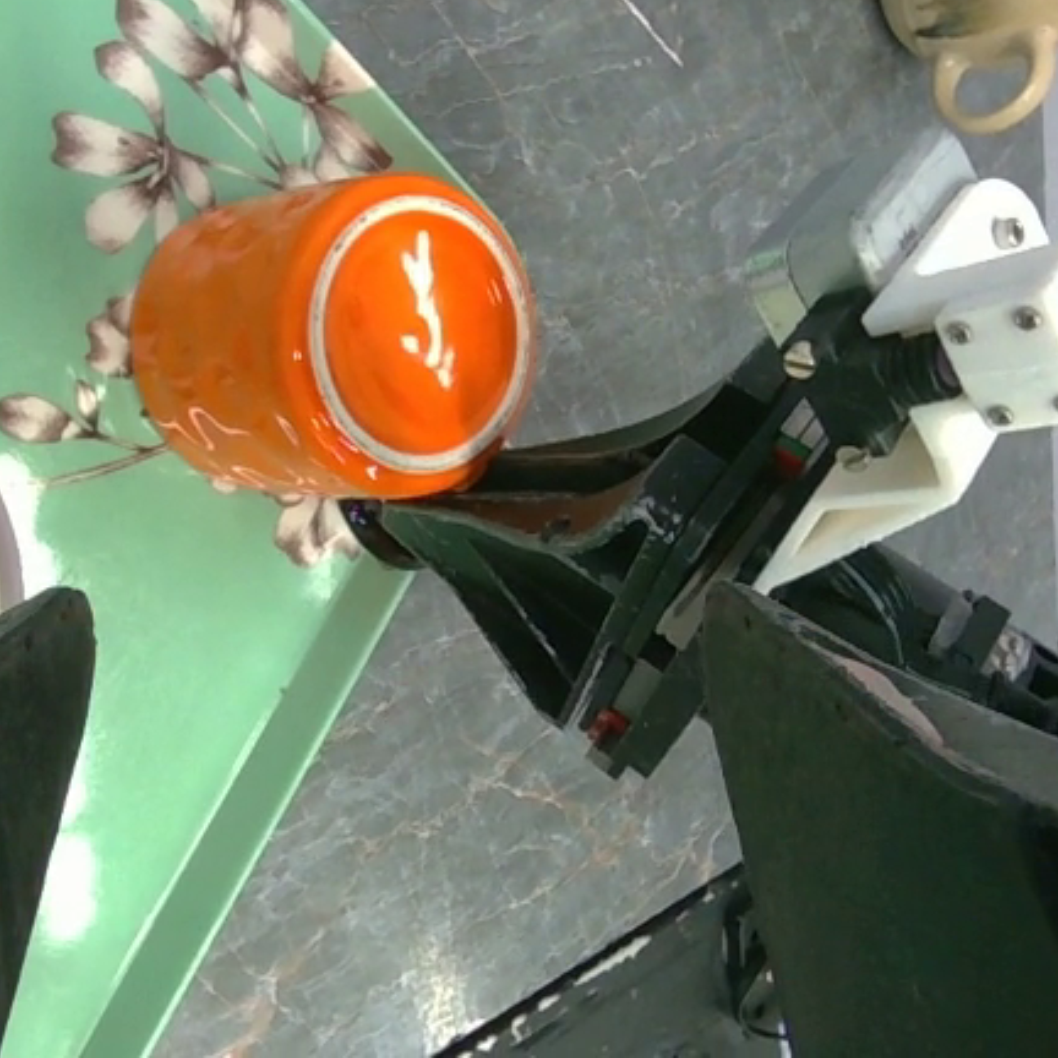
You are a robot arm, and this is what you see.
**Question:** How far into the scene is the orange mug, counting from the camera? Use millimeters. Roughly is fine.
**Answer:** 248 millimetres.

**Question:** What's your best estimate of how long the orange mug is? Use millimeters. Roughly is fine.
**Answer:** 113 millimetres.

**Question:** the orange mug, width
Use millimeters. Roughly is fine.
**Answer:** 75 millimetres.

